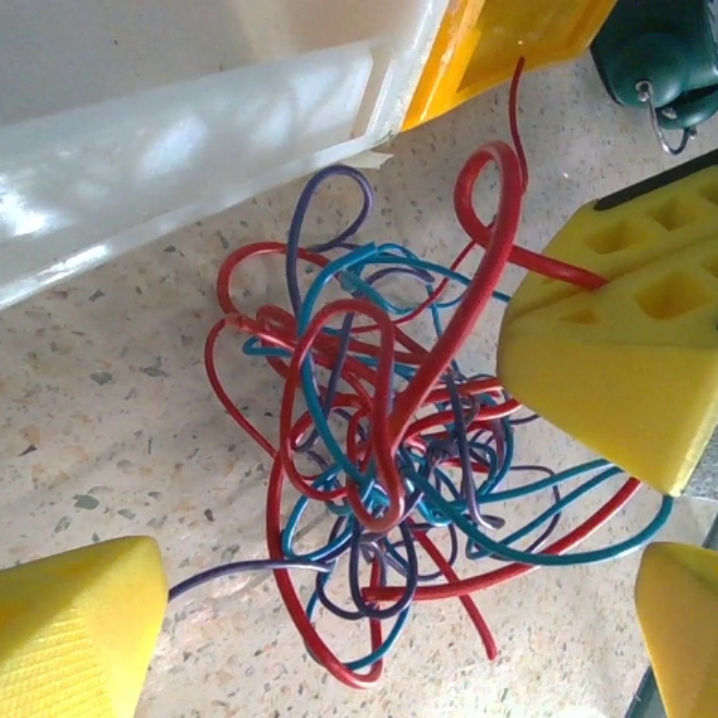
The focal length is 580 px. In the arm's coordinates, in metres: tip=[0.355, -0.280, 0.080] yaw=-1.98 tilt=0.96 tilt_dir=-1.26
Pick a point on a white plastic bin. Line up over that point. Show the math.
White plastic bin: pixel (83, 127)
Spot straight below the gripper: (195, 517)
Gap right in the image ≈ -0.045 m
Gap up in the image ≈ 0.066 m
Image right, in the arm's axes = (cos(yaw), sin(yaw)) = (cos(-1.98), sin(-1.98)) = (-0.398, -0.917)
Image up, in the arm's axes = (-sin(yaw), cos(yaw)) = (0.917, -0.398)
Move = gap right × image right + gap up × image up = -0.045 × (-0.398, -0.917) + 0.066 × (0.917, -0.398) = (0.078, 0.015) m
Target = tip + move = (0.355, -0.280) + (0.078, 0.015) = (0.433, -0.265) m
Distance to move = √(0.078² + 0.015²) = 0.079 m
Already lined up (within 0.02 m)? 0.079 ≥ 0.02, so no
